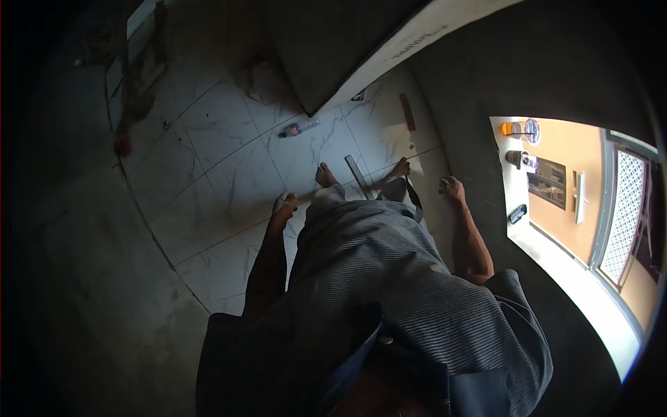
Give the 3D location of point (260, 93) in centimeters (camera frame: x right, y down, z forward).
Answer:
(-48.5, -76.2, 108.6)

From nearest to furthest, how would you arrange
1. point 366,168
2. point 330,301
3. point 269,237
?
point 330,301, point 269,237, point 366,168

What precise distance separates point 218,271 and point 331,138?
4.744 feet

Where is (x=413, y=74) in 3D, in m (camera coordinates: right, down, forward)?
(0.413, -0.806, 0.949)

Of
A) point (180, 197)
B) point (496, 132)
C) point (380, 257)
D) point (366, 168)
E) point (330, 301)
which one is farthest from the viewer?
point (180, 197)

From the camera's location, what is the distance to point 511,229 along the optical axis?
72.6 centimetres

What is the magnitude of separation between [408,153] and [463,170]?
0.36 meters

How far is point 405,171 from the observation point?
1.29 metres

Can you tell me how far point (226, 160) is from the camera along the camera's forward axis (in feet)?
4.27

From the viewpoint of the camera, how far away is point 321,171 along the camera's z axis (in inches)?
50.13

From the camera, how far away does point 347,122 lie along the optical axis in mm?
1165

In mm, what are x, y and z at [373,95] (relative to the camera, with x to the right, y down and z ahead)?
(198, -717, 1100)

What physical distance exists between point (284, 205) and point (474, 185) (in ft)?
3.12

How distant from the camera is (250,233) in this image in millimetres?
1455

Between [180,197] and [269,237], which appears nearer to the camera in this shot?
[269,237]

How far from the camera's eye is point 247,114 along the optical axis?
117.2 centimetres

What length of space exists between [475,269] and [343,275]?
0.27m

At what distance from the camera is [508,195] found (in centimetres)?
69.1

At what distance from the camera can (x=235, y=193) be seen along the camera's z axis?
1.38 m

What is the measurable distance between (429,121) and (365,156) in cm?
45.7

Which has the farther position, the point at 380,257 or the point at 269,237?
the point at 269,237

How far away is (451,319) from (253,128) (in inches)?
55.42

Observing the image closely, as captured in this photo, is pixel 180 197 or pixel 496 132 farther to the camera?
pixel 180 197
